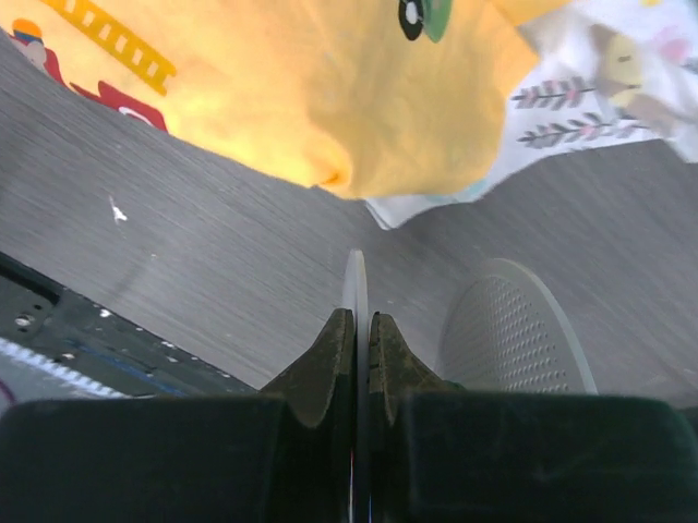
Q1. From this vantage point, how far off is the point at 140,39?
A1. 18.9 centimeters

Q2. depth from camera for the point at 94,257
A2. 35.3 centimeters

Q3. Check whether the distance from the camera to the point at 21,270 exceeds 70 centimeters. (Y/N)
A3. N

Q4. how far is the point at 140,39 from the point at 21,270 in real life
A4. 26.5 centimeters

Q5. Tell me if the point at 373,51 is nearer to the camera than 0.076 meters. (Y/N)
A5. N

